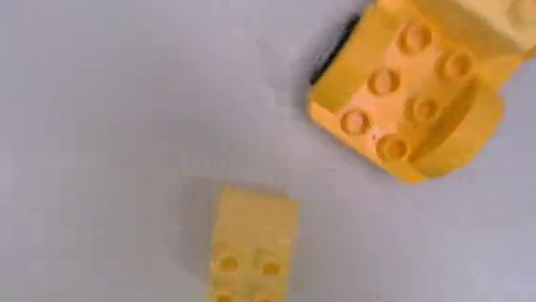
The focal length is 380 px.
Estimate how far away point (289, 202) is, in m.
0.157
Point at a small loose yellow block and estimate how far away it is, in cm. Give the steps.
Location: (253, 251)
Edges: (212, 246), (291, 257)
Span in the image = sqrt((291 - 212)^2 + (257 - 246)^2) = 80 px
Actual span: about 3.2 cm
Depth = focal length * actual span / span in the image = 380 * 3.2 / 80 = 15.2 cm
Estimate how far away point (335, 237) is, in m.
0.171
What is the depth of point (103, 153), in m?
0.167
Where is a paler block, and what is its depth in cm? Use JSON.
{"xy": [488, 1], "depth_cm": 10.9}
